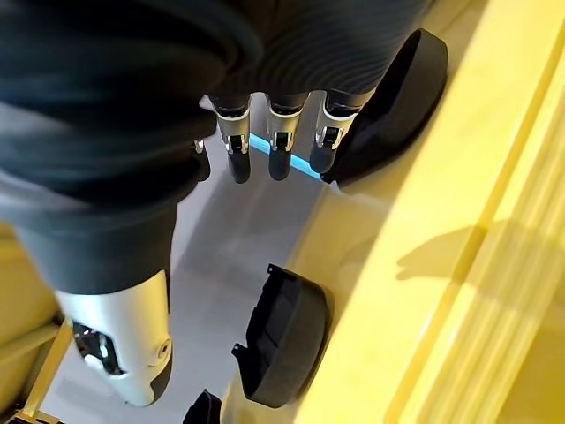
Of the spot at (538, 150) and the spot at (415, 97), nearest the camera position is the spot at (538, 150).
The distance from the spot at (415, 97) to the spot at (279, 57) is ten inches.
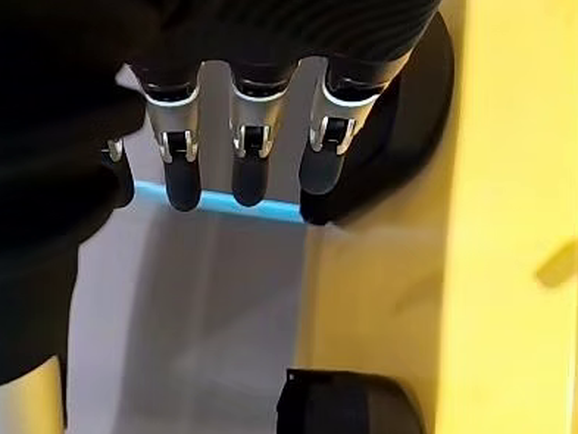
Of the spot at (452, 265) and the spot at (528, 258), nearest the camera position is the spot at (528, 258).
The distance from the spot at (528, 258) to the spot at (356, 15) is nine inches.
